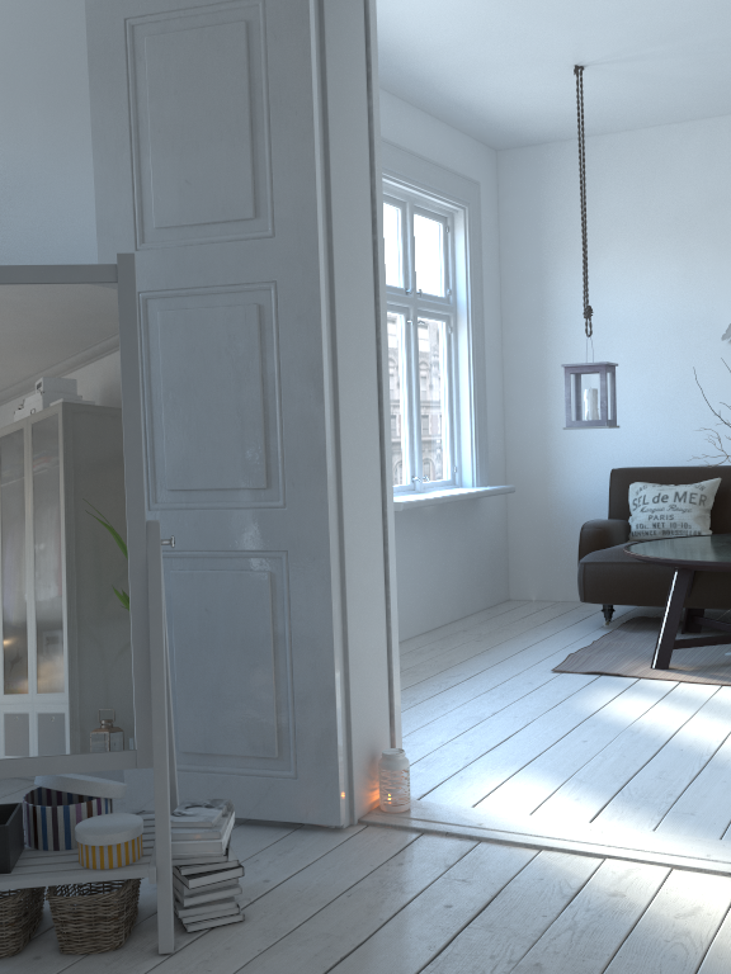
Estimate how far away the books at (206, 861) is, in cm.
254.8
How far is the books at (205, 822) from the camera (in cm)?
253.8
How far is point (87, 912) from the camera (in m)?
2.413
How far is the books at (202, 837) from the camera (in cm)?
253.4
